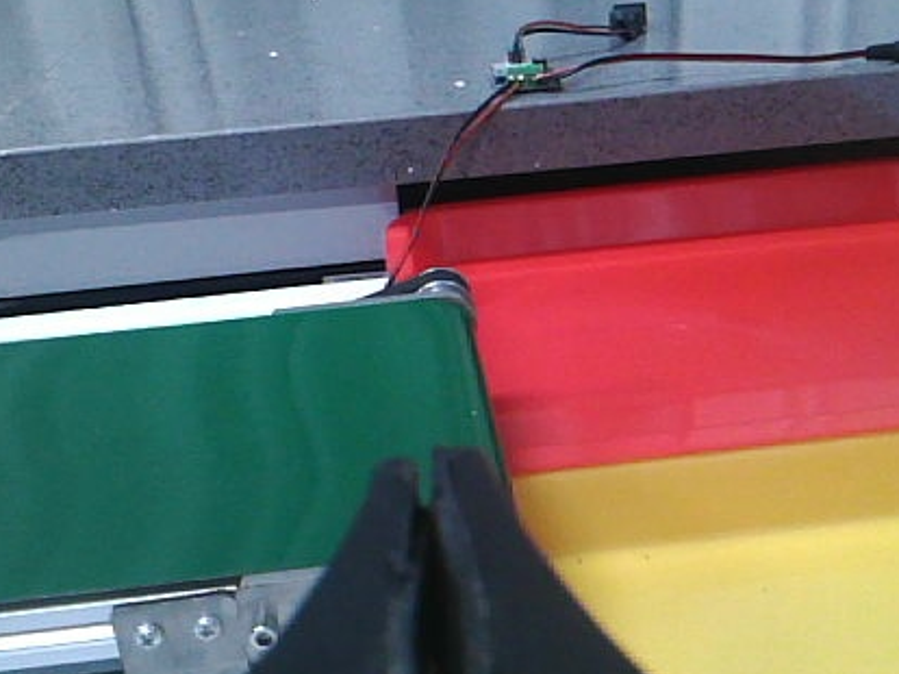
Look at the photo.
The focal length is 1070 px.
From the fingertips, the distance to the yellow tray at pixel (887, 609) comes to 0.287 metres.
